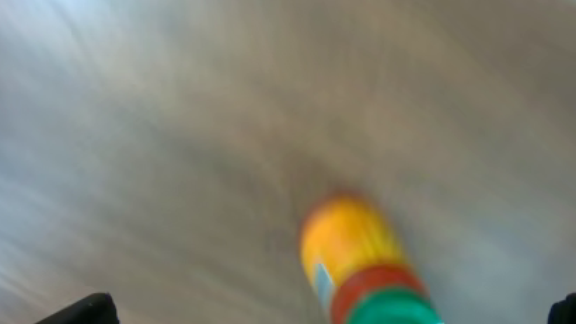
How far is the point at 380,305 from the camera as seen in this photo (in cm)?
18.3

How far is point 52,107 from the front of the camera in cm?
31.0

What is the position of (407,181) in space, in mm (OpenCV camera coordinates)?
(88, 14, 326)

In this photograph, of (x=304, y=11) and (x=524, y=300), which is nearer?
(x=304, y=11)

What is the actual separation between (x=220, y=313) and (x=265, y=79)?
0.555ft

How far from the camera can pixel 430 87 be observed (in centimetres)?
31.8

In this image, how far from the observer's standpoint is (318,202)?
326 millimetres

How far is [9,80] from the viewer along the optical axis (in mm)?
306

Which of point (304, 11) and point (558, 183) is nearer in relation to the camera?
point (304, 11)

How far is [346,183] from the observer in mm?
325

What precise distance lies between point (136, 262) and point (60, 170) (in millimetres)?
79

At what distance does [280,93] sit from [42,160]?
0.527ft

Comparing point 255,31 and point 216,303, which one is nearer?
point 255,31

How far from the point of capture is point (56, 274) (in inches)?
12.81

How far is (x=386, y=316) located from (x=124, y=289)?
8.43 inches

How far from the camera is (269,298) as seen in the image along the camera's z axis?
334 millimetres

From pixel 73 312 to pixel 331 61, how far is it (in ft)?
0.836

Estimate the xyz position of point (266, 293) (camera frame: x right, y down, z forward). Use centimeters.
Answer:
(-1.4, 9.5, 33.4)

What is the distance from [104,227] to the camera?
0.322 m

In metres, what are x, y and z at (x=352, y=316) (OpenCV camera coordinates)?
(0.028, 0.065, 0.190)

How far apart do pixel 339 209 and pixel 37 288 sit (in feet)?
0.690
